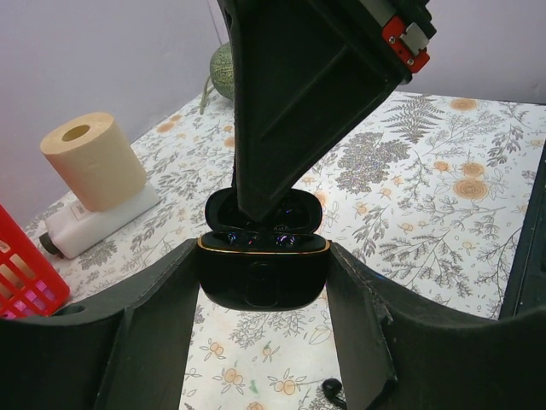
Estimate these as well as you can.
The axial distance from the jaws to the beige paper roll near (91, 154) is 25.4 cm.
The side offset from the fingertips to the beige paper roll near (91, 154) works out to 23.2 cm left.
Measured at the fingertips, my distance to the black earbud near (333, 386) is 21.5 cm.
